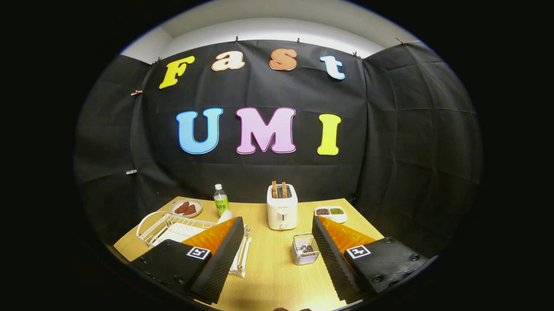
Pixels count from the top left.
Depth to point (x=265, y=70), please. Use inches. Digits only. 29.7
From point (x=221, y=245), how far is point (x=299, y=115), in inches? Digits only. 34.2
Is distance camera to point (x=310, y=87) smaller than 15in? No.
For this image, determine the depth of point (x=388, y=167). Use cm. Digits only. 79.6
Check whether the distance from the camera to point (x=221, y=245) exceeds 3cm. Yes.
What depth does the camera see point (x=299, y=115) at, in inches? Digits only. 32.8
